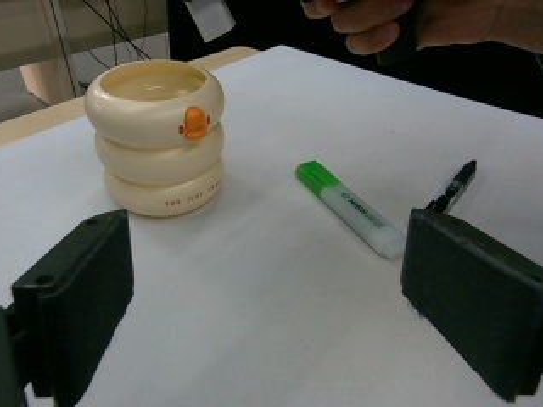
Q1. Depth estimate for pixel column 409, row 326, please.
A1. That's 24.0 centimetres.

Q2. I need to know if pixel column 257, row 385 is closer than 45 centimetres to the camera.
A2. Yes

Q3. Report the depth value at pixel column 491, row 306.
A3. 7.6 centimetres.

Q4. Is pixel column 109, row 66 further away from the camera than pixel column 63, row 301?
A4. Yes

Q5. Pixel column 496, row 297 and pixel column 284, row 284: which of them is farther from the lens?
A5. Pixel column 284, row 284, it's more distant.

